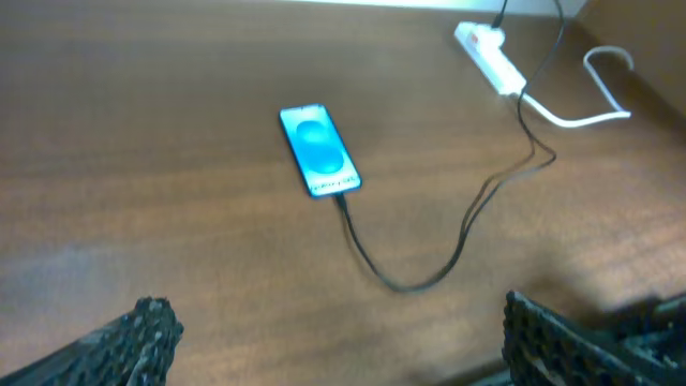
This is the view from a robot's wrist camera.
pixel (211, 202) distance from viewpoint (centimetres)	41.7
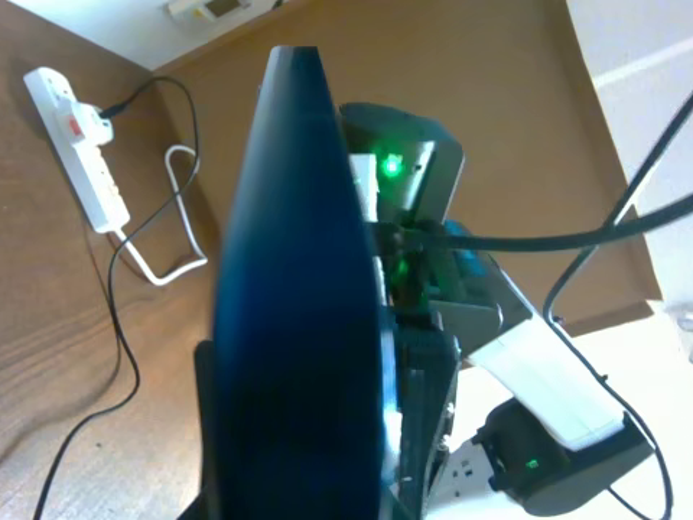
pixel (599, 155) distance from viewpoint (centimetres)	95.0
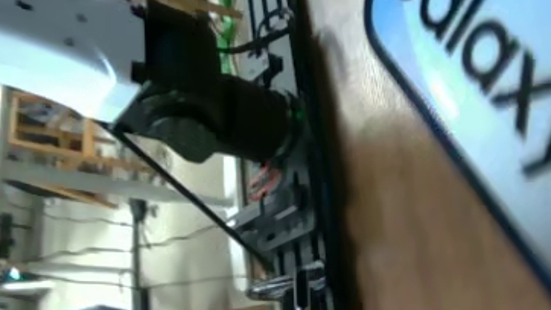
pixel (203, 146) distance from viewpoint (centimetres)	36.1
